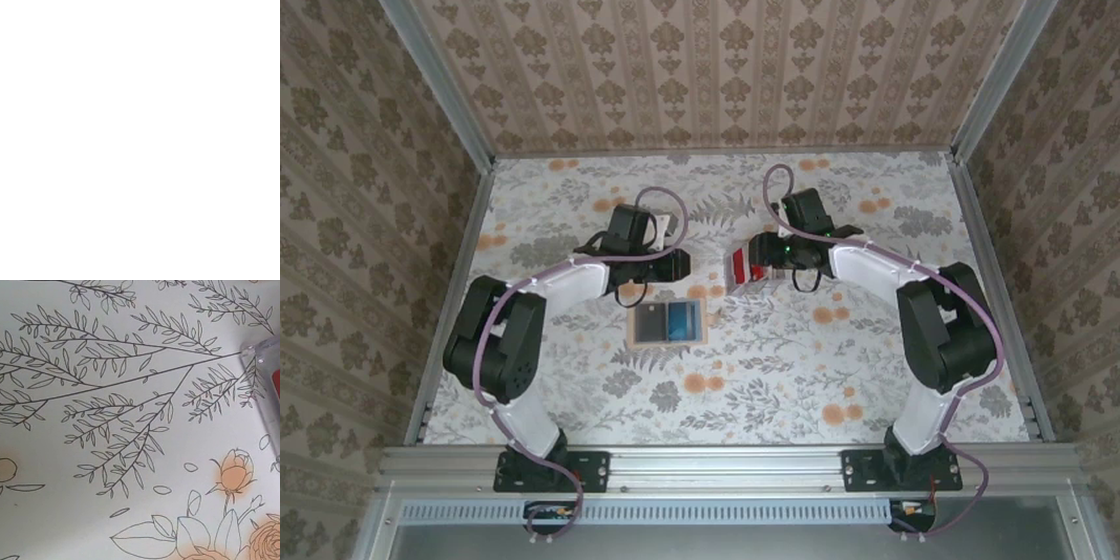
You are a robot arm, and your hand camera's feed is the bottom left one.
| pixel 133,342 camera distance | 17.2 cm |
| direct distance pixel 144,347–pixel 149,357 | 0.5 cm |
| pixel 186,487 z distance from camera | 16.6 cm |
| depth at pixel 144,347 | 17.2 cm |
